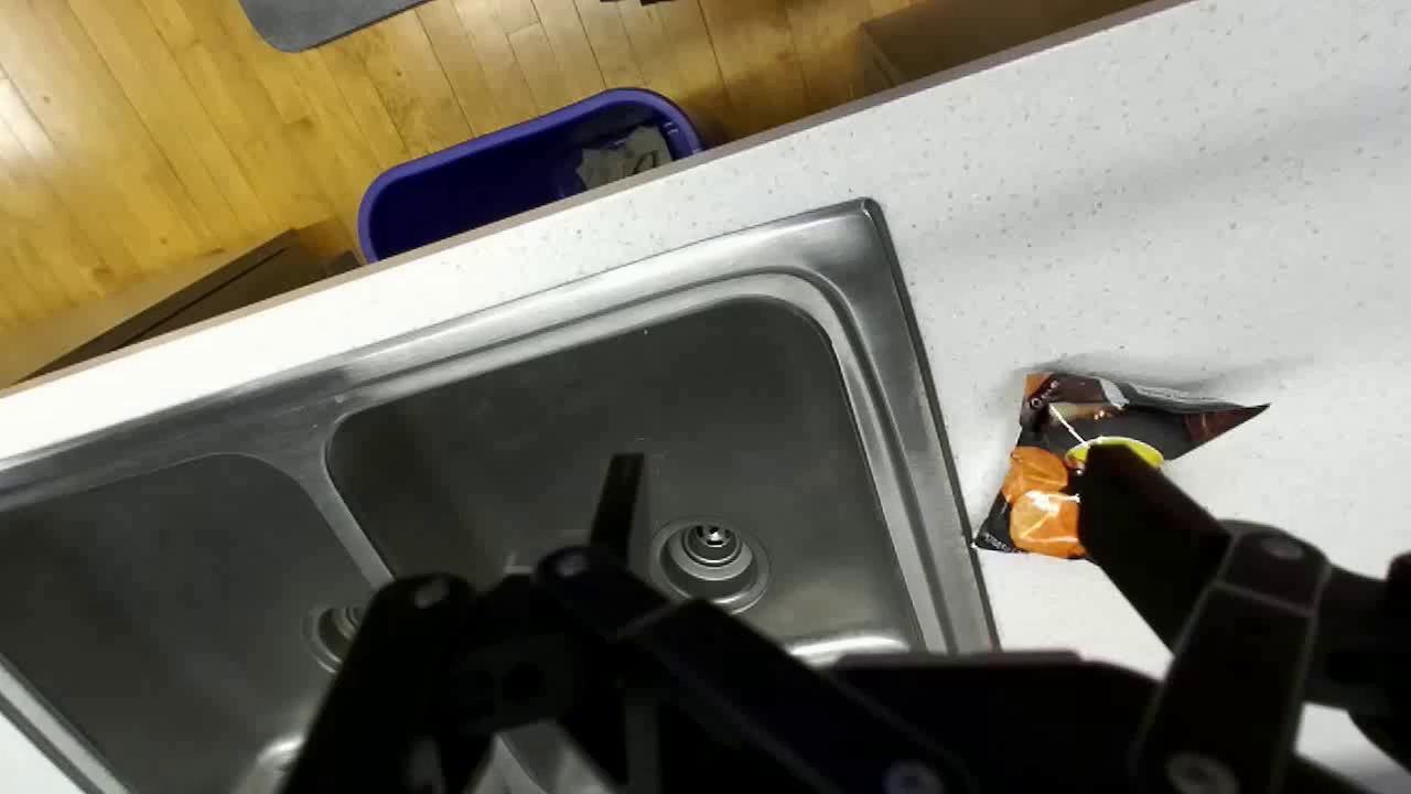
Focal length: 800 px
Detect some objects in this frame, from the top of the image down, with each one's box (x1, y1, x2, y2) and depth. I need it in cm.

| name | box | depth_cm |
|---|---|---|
| blue plastic trash bin | [358, 89, 703, 262] | 83.5 |
| stainless steel sink | [0, 202, 991, 794] | 80.4 |

